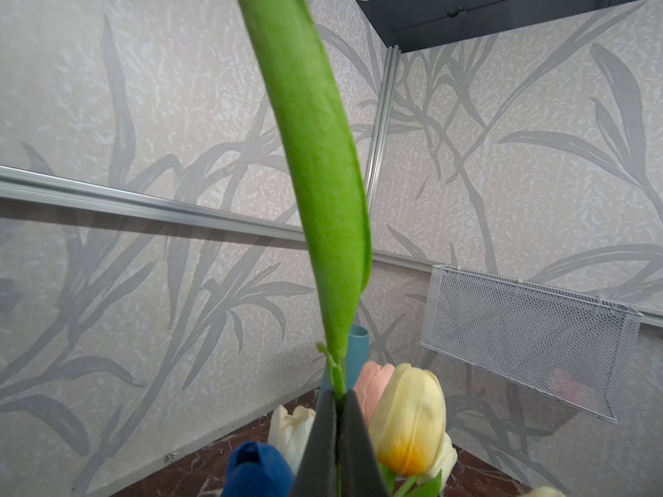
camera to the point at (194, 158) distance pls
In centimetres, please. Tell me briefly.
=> 46.0 centimetres or so.
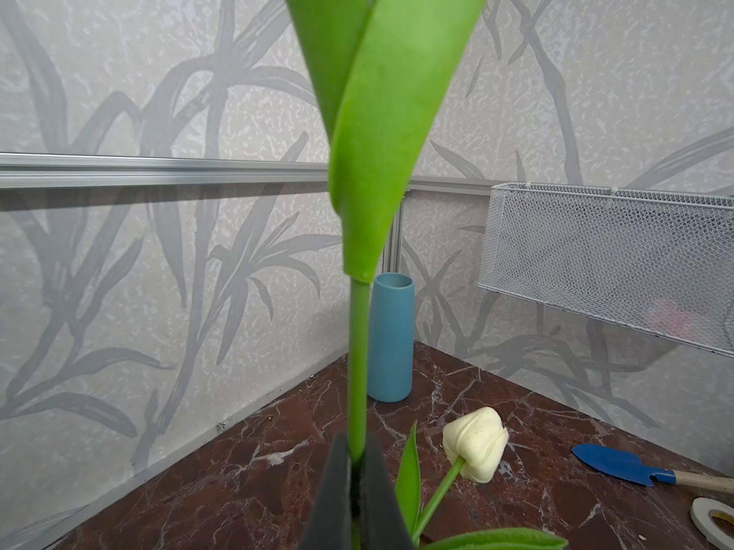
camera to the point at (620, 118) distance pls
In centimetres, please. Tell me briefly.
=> 51.7 centimetres or so.
